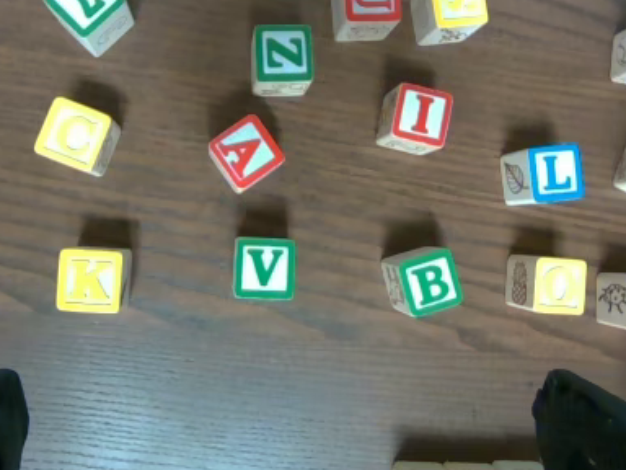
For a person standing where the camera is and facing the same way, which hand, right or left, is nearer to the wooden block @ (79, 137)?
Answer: left
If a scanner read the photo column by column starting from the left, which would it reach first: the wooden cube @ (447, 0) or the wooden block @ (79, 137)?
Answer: the wooden block
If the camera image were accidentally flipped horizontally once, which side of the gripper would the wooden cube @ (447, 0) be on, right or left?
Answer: left
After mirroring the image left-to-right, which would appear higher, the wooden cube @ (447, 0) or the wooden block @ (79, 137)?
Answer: the wooden cube
